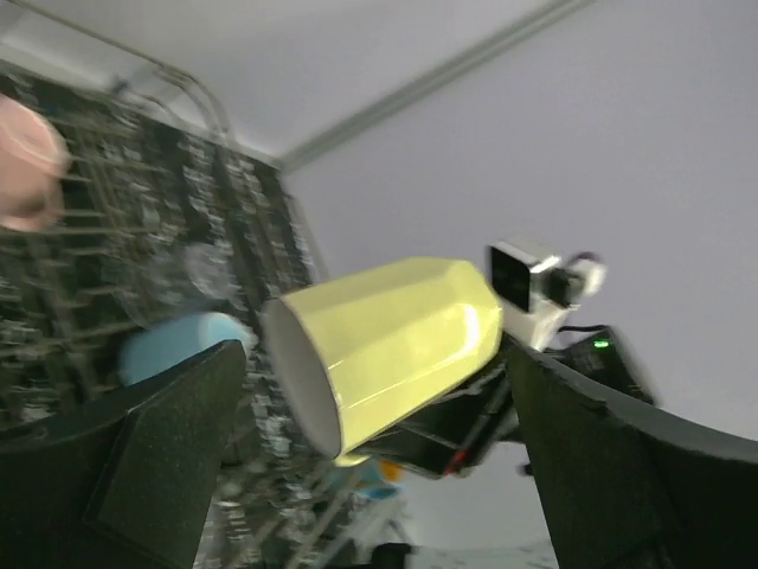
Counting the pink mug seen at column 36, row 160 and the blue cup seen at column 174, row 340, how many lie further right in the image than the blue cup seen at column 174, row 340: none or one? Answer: none
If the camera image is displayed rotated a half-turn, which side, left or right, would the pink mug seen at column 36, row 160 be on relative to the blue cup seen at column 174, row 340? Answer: right
